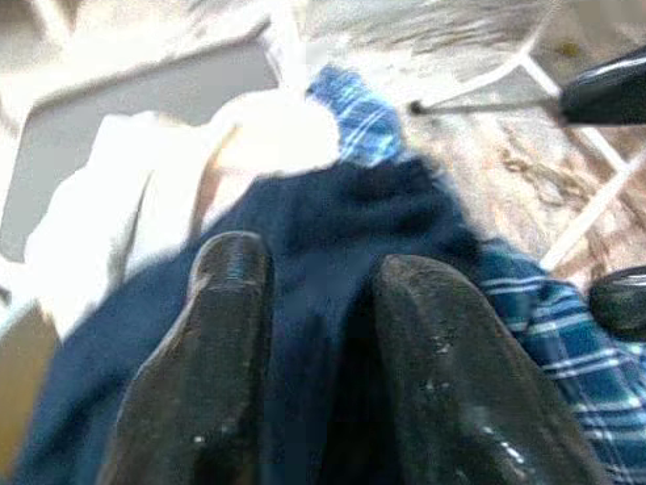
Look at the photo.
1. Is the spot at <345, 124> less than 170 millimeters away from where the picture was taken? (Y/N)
N
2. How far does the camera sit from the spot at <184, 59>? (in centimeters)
around 76.7 centimeters
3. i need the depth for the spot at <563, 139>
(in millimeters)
around 1116 millimeters
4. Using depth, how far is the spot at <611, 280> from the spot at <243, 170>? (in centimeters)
around 14.9 centimeters
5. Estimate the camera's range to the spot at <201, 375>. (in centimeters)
around 6.0 centimeters
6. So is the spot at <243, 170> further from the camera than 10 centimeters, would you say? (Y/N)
Y
